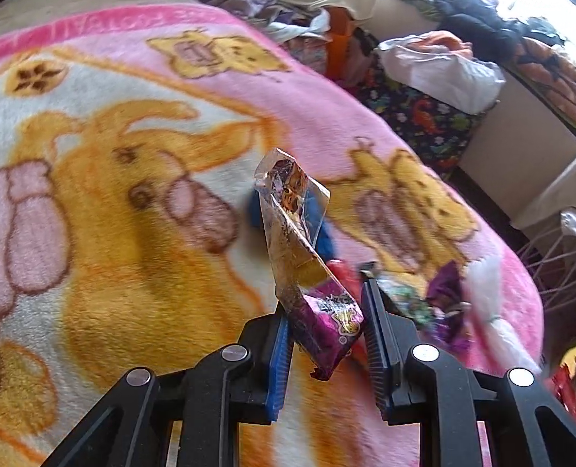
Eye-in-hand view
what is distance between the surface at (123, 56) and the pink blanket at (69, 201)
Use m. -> Just about 0.268 meters.
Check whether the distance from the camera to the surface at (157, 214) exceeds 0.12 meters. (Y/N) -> Y
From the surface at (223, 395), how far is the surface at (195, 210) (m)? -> They're about 0.178 meters apart.
